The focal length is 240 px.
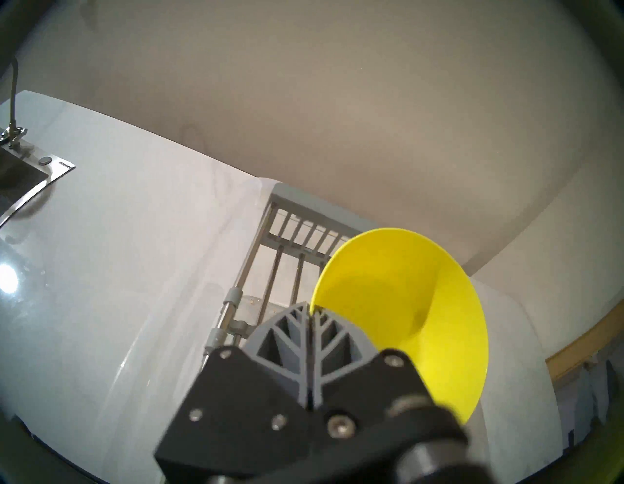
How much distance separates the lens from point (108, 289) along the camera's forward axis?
0.336m

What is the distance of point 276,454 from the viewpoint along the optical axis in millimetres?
44

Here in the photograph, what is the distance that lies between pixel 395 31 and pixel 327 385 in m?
0.932

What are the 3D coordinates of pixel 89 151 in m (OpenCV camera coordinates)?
(-0.573, -0.232, 0.508)

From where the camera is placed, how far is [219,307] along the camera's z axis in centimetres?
40.3

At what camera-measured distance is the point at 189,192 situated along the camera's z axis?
22.15 inches

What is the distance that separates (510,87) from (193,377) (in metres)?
1.181

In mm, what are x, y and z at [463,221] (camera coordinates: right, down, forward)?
(703, -91, 1034)

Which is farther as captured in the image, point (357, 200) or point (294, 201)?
point (357, 200)

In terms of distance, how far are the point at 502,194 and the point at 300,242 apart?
40.76 inches

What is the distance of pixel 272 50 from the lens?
70.9 cm

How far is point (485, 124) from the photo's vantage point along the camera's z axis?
76.1 cm

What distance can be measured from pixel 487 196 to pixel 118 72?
5.311 ft

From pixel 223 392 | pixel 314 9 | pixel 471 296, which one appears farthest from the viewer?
pixel 314 9

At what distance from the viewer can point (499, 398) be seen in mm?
504

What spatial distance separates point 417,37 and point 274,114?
545 millimetres

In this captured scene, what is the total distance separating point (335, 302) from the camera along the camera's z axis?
7.18 inches

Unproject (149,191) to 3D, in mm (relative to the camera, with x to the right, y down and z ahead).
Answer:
(-372, -113, 510)

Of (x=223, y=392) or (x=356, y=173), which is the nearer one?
(x=223, y=392)

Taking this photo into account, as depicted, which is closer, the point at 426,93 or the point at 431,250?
the point at 431,250

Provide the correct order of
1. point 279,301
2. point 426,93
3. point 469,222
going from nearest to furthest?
point 279,301, point 426,93, point 469,222

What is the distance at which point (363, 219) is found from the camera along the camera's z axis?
13.32 inches

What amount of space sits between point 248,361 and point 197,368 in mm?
321
